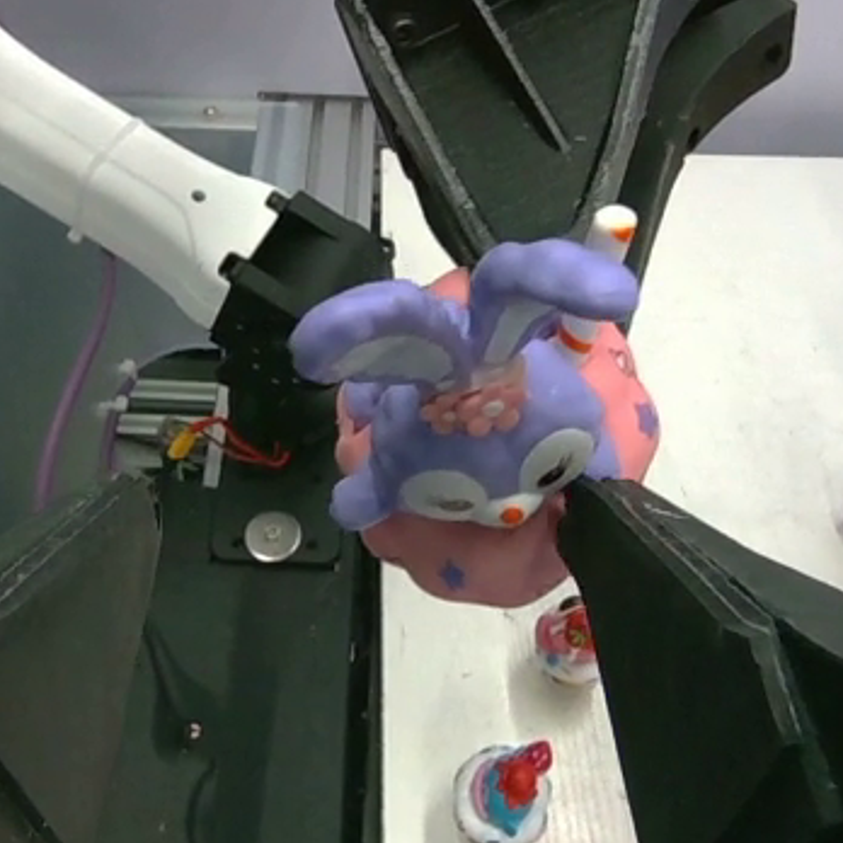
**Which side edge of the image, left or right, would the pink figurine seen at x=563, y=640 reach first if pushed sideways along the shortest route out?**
Right

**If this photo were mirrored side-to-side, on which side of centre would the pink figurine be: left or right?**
Left

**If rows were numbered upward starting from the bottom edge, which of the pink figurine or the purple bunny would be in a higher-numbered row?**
The purple bunny

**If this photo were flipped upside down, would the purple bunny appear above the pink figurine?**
No

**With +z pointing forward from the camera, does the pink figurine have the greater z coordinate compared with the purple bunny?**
Yes

